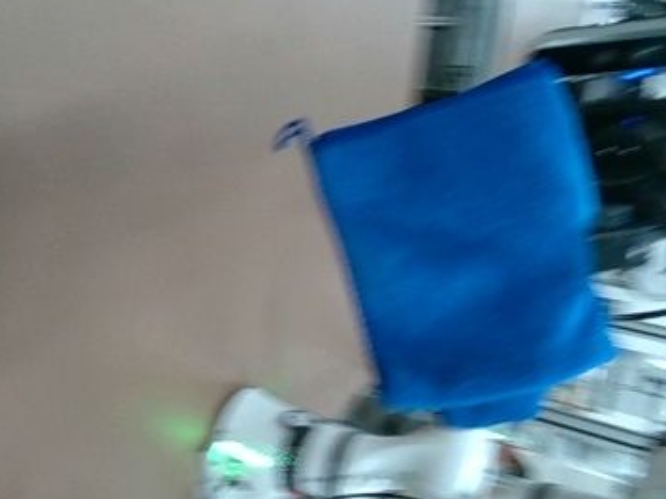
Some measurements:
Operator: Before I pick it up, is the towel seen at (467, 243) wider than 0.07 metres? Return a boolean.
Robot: true
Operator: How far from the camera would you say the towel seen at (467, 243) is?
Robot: 27.0 centimetres
